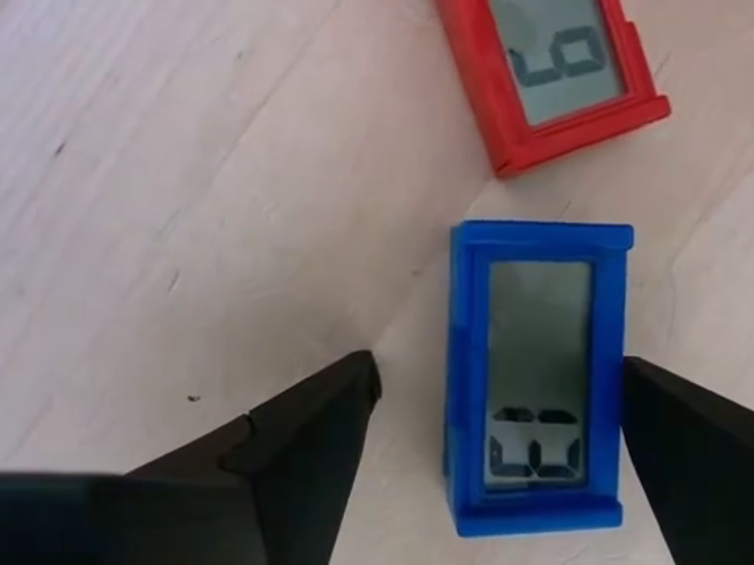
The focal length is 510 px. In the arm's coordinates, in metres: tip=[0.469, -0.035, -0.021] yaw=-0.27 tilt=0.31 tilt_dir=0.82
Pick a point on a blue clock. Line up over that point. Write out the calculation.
Blue clock: pixel (538, 291)
Spot straight below the gripper: (490, 376)
Gap right in the image ≈ 0.005 m
Gap up in the image ≈ 0.020 m
Image right, in the arm's axes = (cos(yaw), sin(yaw)) = (cos(-0.27), sin(-0.27)) = (0.964, -0.267)
Image up, in the arm's axes = (-sin(yaw), cos(yaw)) = (0.267, 0.964)
Move = gap right × image right + gap up × image up = 0.005 × (0.964, -0.267) + 0.020 × (0.267, 0.964) = (0.010, 0.018) m
Target = tip + move = (0.469, -0.035) + (0.010, 0.018) = (0.479, -0.017) m
Length of the move = √(0.010² + 0.018²) = 0.021 m
Lined up already (within 0.02 m)? 0.021 ≥ 0.02, so no
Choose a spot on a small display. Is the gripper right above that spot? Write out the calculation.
Small display: pixel (552, 30)
Spot straight below the gripper: (490, 376)
Gap right in the image ≈ 0.008 m
Gap up in the image ≈ 0.066 m
Image right, in the arm's axes = (cos(yaw), sin(yaw)) = (cos(-0.27), sin(-0.27)) = (0.964, -0.267)
Image up, in the arm's axes = (-sin(yaw), cos(yaw)) = (0.267, 0.964)
Move = gap right × image right + gap up × image up = 0.008 × (0.964, -0.267) + 0.066 × (0.267, 0.964) = (0.025, 0.061) m
Target = tip + move = (0.469, -0.035) + (0.025, 0.061) = (0.494, 0.026) m
Length of the move = √(0.025² + 0.061²) = 0.066 m
Lined up (within 0.02 m)? 0.066 ≥ 0.02, so no
